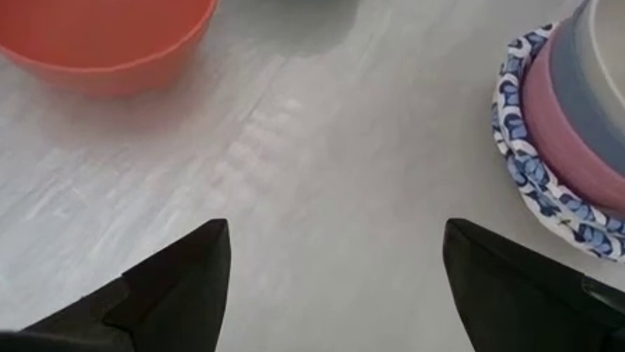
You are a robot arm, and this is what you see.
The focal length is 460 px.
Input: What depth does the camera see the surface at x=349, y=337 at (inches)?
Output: 10.6 in.
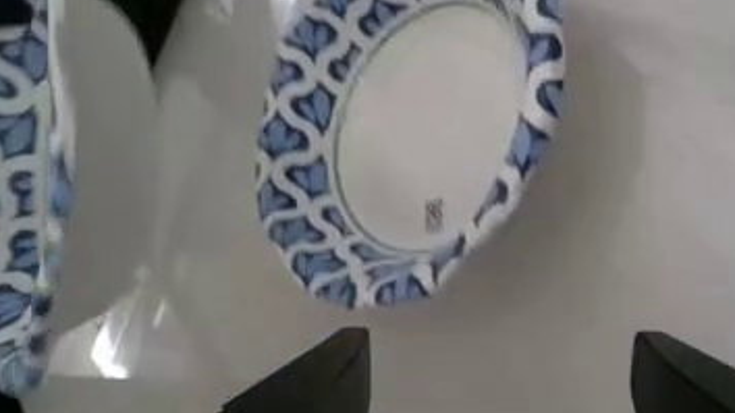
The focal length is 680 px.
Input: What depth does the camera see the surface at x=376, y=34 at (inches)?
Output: 14.8 in.
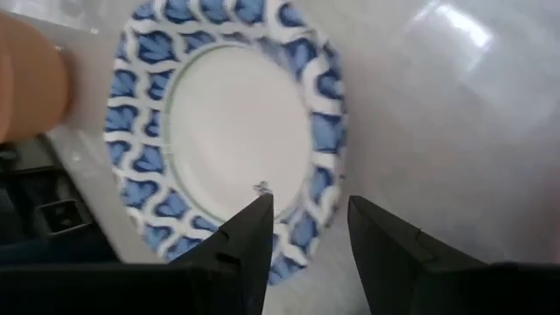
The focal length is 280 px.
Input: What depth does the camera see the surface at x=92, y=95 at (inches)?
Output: 14.1 in.
